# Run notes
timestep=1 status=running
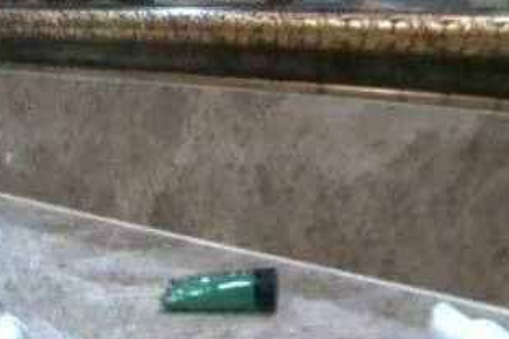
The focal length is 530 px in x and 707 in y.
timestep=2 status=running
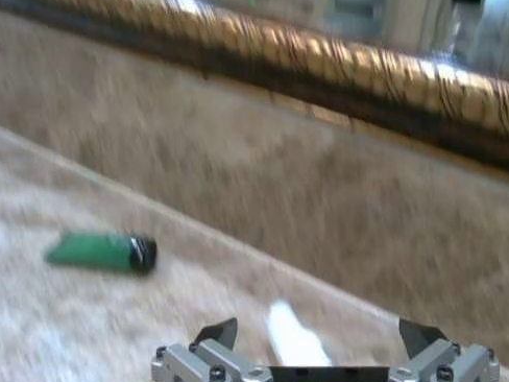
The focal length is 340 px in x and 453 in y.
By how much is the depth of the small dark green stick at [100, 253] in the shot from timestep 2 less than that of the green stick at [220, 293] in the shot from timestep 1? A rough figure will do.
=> 13 centimetres
